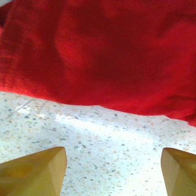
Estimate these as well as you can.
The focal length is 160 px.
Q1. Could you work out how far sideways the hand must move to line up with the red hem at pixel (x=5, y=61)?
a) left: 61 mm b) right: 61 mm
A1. a

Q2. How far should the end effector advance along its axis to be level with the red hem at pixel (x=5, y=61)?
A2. 20 mm

